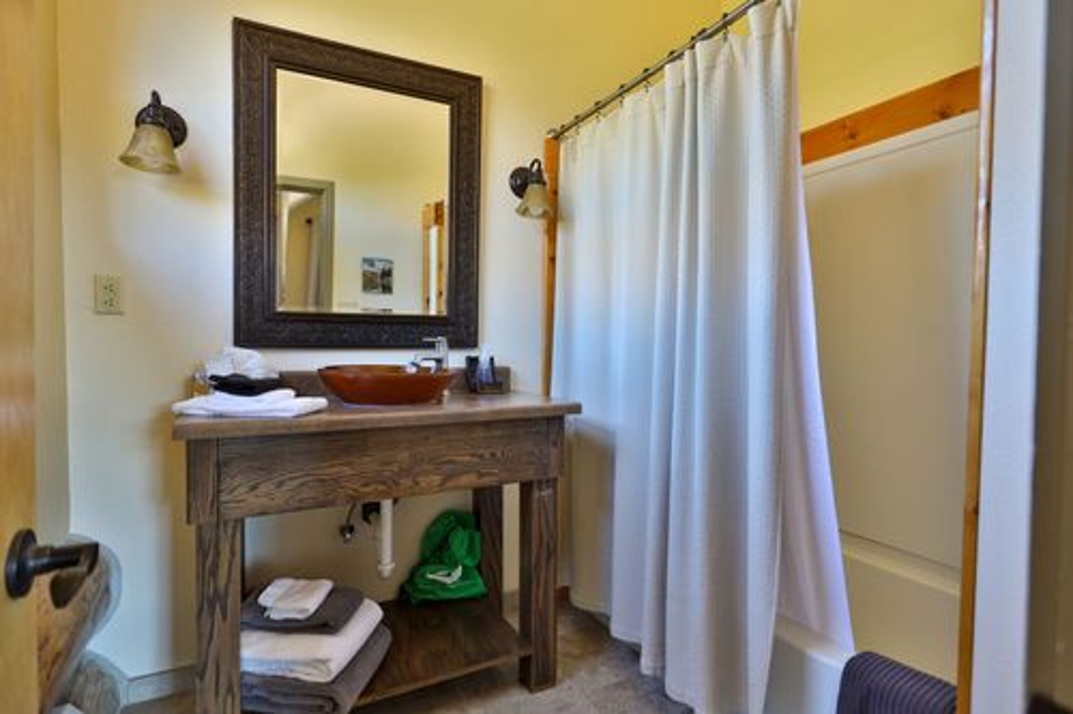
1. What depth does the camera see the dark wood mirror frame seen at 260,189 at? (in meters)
1.62 meters.
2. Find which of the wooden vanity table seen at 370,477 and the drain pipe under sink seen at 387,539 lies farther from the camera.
The drain pipe under sink.
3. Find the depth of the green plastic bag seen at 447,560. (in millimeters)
1867 millimeters.
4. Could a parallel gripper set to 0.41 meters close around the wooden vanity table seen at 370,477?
No.
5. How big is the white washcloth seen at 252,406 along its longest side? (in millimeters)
324 millimeters.
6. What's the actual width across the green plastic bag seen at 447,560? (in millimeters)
272 millimeters.
